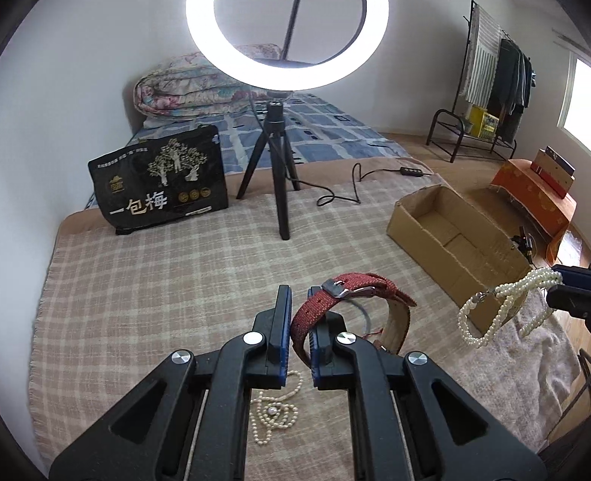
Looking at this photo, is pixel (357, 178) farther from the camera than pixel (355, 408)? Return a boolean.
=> true
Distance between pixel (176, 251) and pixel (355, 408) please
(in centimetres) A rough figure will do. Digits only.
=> 33
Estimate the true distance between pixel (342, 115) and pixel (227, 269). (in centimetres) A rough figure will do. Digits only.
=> 95
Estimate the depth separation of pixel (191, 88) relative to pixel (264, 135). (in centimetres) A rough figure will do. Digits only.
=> 42
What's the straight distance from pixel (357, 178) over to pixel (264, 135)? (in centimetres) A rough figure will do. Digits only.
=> 26
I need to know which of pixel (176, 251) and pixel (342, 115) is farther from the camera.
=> pixel (342, 115)
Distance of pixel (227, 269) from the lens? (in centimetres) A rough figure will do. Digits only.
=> 31
